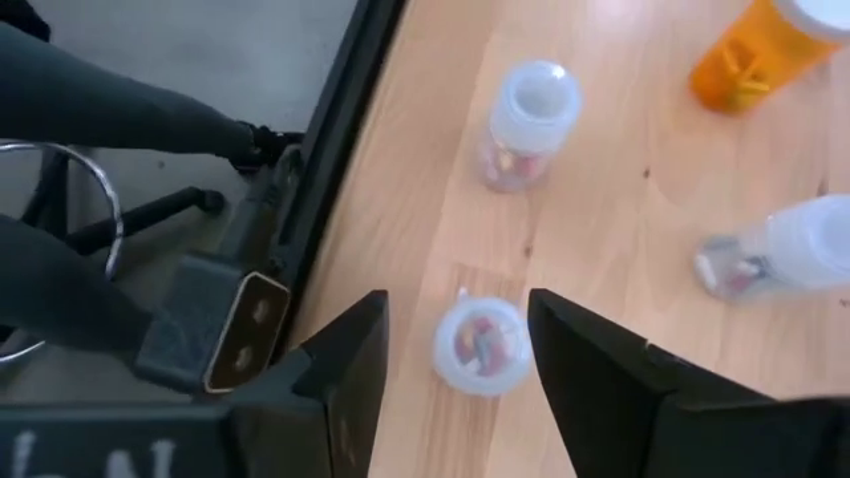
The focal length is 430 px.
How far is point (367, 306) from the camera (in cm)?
9.4
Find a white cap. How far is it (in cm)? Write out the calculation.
Position in the image: (538, 104)
Edge pixels: (515, 149), (557, 65)
Size in pixels = √((557 - 515)² + (149 - 65)²) = 94 px
Actual size ≈ 3.5 cm
Distance = focal length × actual size / size in pixels = 430 × 3.5 / 94 = 16.0 cm
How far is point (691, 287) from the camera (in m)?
0.205
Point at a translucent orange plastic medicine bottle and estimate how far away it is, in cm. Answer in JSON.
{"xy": [786, 33], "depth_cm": 18.1}
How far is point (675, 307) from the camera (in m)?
0.202
